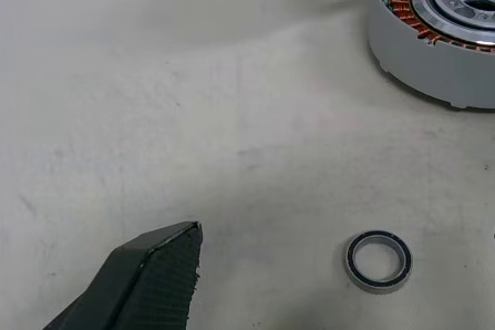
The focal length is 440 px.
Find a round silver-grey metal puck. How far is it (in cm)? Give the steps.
Position in the image: (383, 286)
Endpoints: (344, 262), (411, 262)
Size in the image = 411 - 344 = 67 px
Actual size ≈ 1.9 cm
Depth = focal length * actual size / size in the image = 440 * 1.9 / 67 = 12.5 cm
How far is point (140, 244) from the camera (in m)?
0.081
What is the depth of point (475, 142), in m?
0.155
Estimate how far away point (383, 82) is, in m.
0.174
